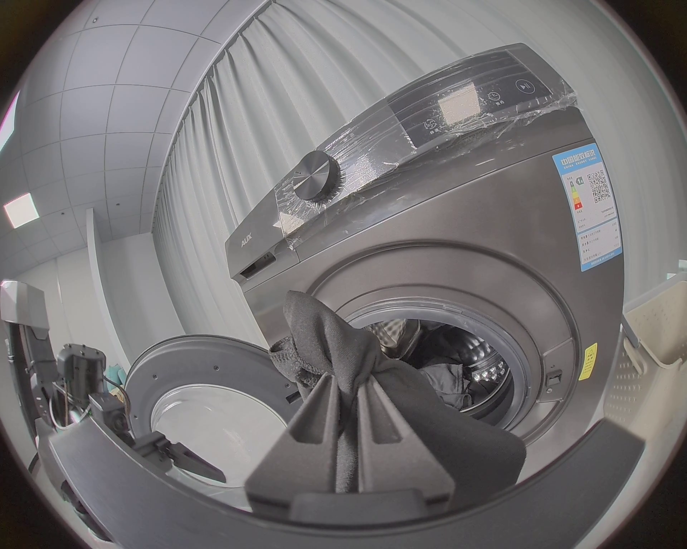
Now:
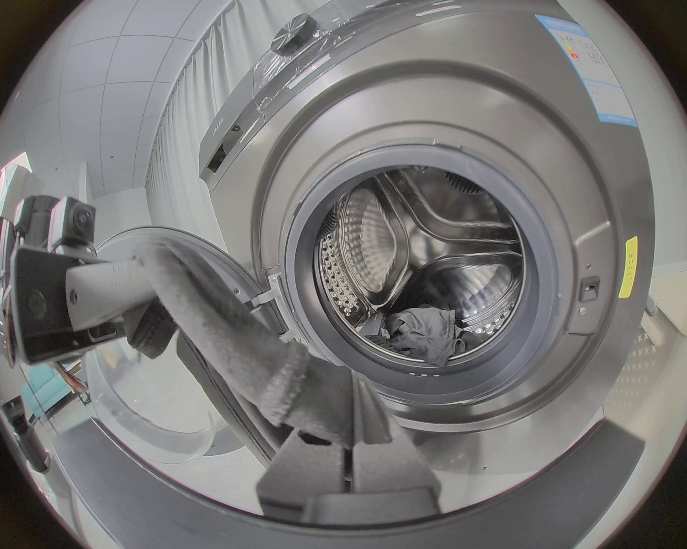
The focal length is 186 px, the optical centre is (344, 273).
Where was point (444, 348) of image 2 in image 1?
[455, 401]
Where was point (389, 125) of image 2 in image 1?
[407, 287]
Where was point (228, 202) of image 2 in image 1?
[265, 308]
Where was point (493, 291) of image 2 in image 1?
hidden
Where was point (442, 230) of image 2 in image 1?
hidden
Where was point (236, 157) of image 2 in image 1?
[270, 278]
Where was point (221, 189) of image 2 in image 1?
[256, 296]
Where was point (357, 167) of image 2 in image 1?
[384, 316]
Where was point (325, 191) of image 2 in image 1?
[359, 326]
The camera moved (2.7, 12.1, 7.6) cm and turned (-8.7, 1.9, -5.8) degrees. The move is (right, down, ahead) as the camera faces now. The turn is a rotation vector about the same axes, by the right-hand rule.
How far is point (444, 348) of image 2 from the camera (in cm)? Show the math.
In image 1: (455, 401)
Lens distortion: too large to triangulate
Depth by eye ≈ 28.8 cm
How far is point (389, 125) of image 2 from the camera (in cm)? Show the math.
In image 1: (407, 287)
Lens distortion: too large to triangulate
Depth by eye ≈ 13.4 cm
